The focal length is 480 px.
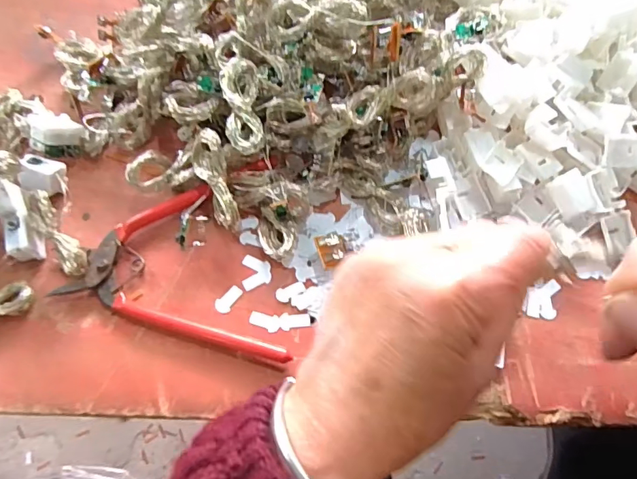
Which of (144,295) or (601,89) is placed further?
(601,89)

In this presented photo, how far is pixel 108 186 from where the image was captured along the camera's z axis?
316 mm

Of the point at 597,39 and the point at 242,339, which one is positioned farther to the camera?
the point at 597,39

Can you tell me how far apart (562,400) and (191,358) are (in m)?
0.202

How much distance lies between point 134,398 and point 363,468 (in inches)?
5.70

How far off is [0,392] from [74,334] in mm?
45

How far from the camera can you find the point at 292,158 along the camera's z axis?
321mm

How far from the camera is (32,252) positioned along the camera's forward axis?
0.286 metres

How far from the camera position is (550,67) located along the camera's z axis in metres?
0.307

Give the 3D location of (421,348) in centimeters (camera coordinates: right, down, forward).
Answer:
(3.4, 3.6, 15.9)

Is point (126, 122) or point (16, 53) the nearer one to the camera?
point (126, 122)

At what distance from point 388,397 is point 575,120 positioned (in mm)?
230

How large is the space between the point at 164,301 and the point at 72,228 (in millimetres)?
80

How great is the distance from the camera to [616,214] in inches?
11.31

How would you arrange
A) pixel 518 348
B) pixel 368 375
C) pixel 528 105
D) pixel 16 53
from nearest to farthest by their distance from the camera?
1. pixel 368 375
2. pixel 518 348
3. pixel 528 105
4. pixel 16 53

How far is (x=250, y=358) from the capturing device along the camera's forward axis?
0.873 ft

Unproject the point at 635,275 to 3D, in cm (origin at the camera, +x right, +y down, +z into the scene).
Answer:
(10.1, 1.1, 15.1)

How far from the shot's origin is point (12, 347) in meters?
0.270

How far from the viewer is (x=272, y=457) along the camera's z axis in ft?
0.573

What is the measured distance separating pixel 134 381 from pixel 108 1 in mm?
318

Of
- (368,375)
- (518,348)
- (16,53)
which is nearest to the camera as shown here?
(368,375)

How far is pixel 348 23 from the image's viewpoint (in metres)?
0.281

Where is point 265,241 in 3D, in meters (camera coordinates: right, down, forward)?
(-0.032, 0.001, 0.289)
